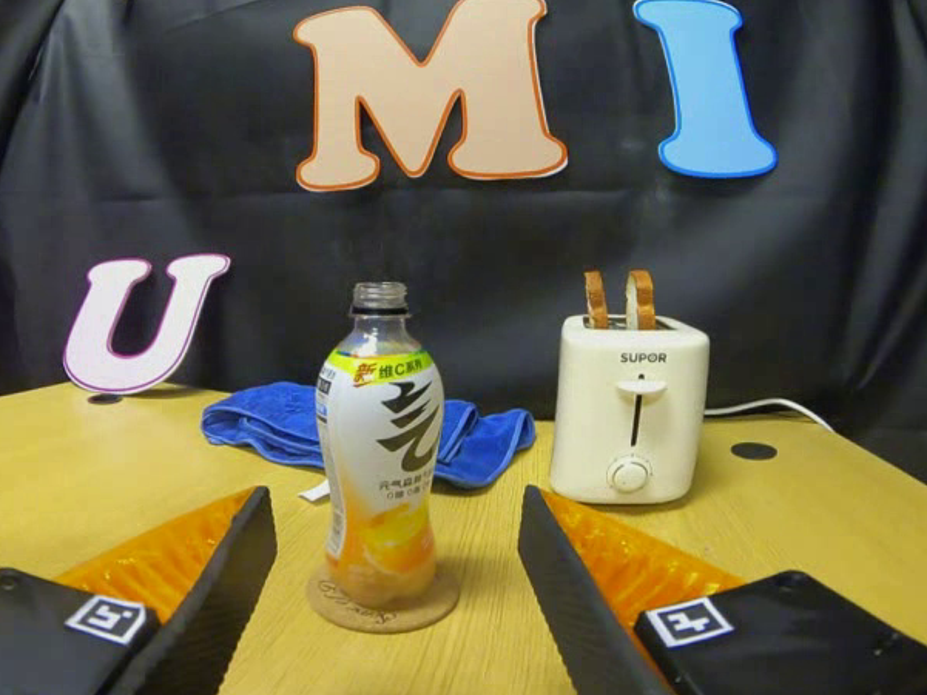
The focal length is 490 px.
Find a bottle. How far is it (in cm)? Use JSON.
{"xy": [378, 406], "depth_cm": 21.7}
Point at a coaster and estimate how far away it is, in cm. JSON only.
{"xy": [426, 611], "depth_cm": 23.8}
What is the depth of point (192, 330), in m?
0.716
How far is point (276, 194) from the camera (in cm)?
71.3
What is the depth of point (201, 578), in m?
0.084
